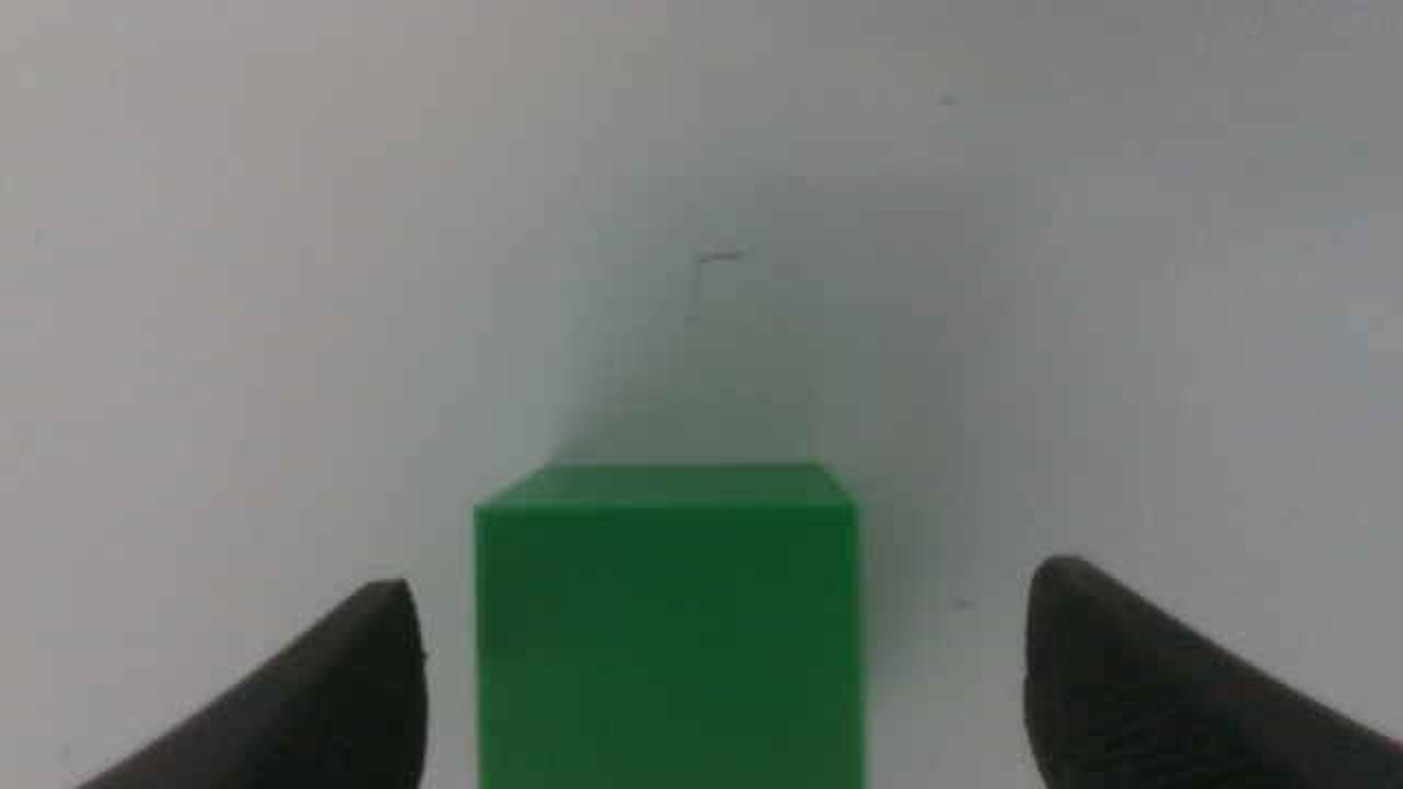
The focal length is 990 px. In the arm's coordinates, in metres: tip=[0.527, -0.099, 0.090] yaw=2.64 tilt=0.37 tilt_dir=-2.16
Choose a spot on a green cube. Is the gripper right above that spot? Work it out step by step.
Green cube: pixel (665, 619)
Spot straight below the gripper: (726, 618)
Gap right in the picture ≈ -0.009 m
Gap up in the picture ≈ 0.000 m
Picture right, in the arm's axes = (cos(yaw), sin(yaw)) = (cos(2.64), sin(2.64)) = (-0.877, 0.481)
Picture up, in the arm's axes = (-sin(yaw), cos(yaw)) = (-0.481, -0.877)
Move = gap right × picture right + gap up × picture up = -0.009 × (-0.877, 0.481) + 0.000 × (-0.481, -0.877) = (0.008, -0.004) m
New position = tip + move = (0.527, -0.099) + (0.008, -0.004) = (0.535, -0.103) m
Length of the move = √(0.008² + (-0.004)²) = 0.009 m
Lined up (within 0.02 m)? 0.009 < 0.02, so yes
